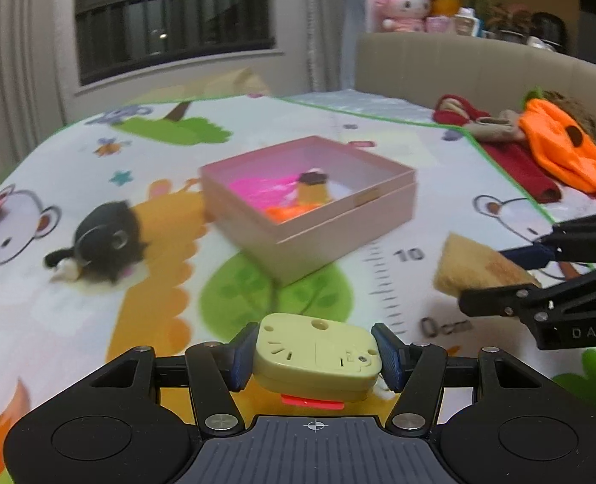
> What distance separates the spot at (170, 287) from the camera? Answer in centimetres.
Around 29.8 centimeters
> In terms of distance to the camera, which is greater: the spot at (76, 234) or the spot at (322, 123)?
The spot at (322, 123)
> whats closer to the camera the spot at (459, 113) or the spot at (202, 225)
The spot at (202, 225)
> How far apart, point to point, are the spot at (459, 113) and the spot at (76, 234)? Answer in centimetres.
Around 95.5 centimeters
> Checking: how far is the spot at (170, 287) from the spot at (202, 225)? Answer in centimetres.
Around 12.0 centimeters
> the depth at the spot at (366, 388)? Answer in centimetres.
Around 11.2 centimeters
